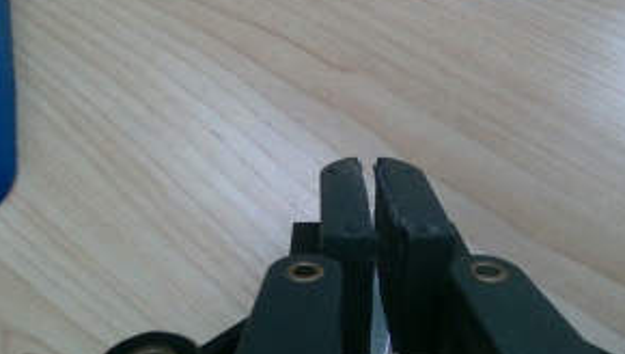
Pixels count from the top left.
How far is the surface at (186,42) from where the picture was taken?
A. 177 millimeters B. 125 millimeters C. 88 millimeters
A
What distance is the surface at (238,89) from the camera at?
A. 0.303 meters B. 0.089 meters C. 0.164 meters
C
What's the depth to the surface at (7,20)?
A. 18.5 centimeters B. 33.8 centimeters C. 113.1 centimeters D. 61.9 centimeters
A
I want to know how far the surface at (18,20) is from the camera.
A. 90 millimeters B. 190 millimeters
B
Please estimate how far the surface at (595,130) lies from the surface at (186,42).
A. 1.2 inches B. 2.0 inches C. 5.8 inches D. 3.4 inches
C
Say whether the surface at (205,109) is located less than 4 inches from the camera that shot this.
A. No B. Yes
A
